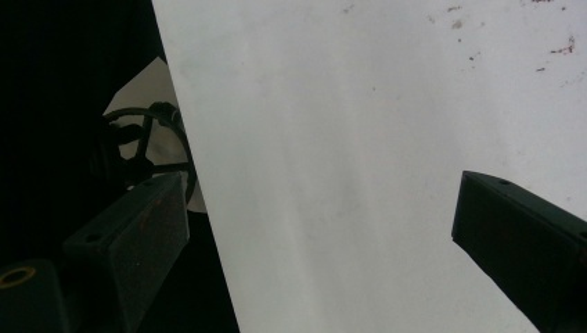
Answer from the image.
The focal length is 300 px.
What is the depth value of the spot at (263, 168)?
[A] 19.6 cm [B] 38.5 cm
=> A
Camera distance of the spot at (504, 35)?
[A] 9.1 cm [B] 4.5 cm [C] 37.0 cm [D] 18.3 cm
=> D
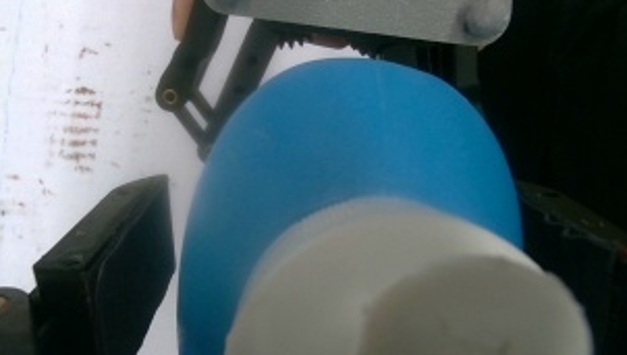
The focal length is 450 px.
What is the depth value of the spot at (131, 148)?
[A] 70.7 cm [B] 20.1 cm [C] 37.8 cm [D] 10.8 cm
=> C
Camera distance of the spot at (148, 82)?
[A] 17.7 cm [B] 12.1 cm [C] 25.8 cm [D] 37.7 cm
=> D
